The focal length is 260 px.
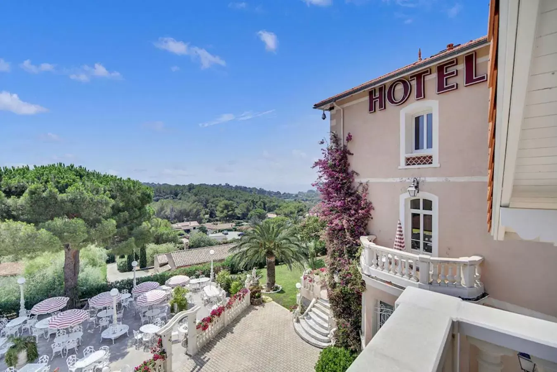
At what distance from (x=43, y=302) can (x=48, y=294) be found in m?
3.18

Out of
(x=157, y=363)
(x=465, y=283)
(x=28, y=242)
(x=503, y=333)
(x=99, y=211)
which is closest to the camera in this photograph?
(x=503, y=333)

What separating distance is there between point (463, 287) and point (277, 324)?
10538mm

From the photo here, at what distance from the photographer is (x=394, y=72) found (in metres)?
9.39

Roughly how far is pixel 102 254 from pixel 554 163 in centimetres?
3367

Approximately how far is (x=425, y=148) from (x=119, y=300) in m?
20.8

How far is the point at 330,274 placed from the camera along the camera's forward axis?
39.1 ft

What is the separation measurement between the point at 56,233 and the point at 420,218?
771 inches

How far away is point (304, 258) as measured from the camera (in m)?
19.7

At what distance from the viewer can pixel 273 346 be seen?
1281 centimetres

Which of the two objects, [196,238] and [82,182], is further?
[196,238]

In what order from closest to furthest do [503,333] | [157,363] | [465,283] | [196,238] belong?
1. [503,333]
2. [465,283]
3. [157,363]
4. [196,238]

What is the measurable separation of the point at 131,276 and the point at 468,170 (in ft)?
122

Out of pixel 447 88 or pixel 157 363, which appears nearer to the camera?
pixel 447 88

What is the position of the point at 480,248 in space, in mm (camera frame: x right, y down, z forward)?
(6262, 1927, 8039)

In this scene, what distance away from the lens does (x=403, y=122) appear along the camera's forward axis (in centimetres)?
968

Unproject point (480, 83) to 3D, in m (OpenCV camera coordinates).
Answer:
(6.12, -3.10, 7.84)

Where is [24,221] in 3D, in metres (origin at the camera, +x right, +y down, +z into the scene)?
(-15.50, 2.15, 15.82)

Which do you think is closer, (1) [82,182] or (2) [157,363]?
(2) [157,363]

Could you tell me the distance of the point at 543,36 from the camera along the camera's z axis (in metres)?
1.71

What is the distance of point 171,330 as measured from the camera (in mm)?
11547

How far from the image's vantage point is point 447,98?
8.55 m

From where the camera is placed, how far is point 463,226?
8328 millimetres
